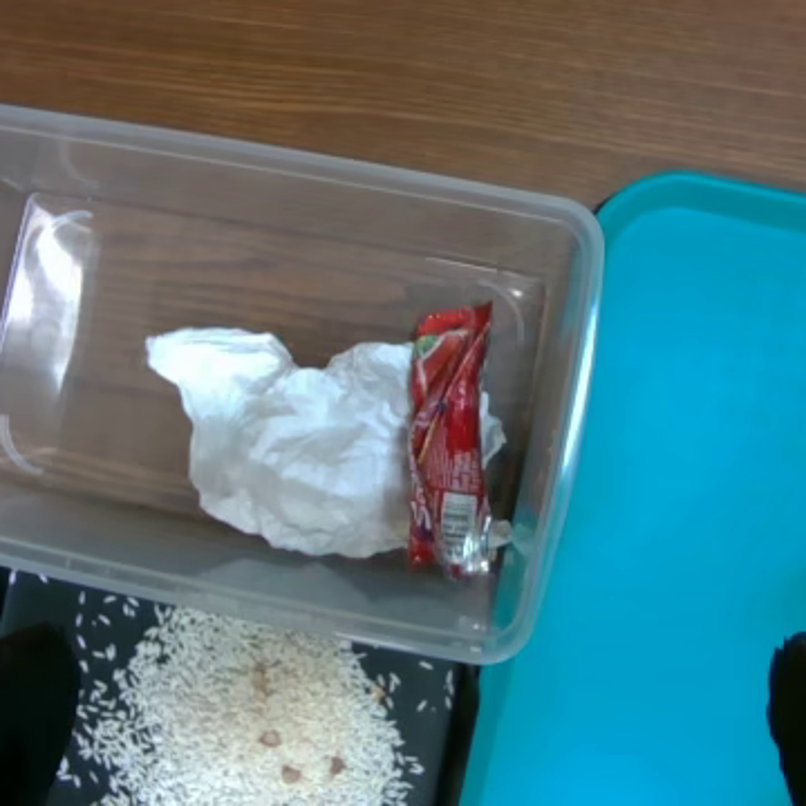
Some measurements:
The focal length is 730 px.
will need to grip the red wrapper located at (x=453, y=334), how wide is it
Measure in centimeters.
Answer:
approximately 3.4 centimeters
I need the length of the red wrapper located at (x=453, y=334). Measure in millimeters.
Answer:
approximately 127 millimeters
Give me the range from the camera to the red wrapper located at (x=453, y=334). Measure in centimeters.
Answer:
approximately 36.0 centimeters
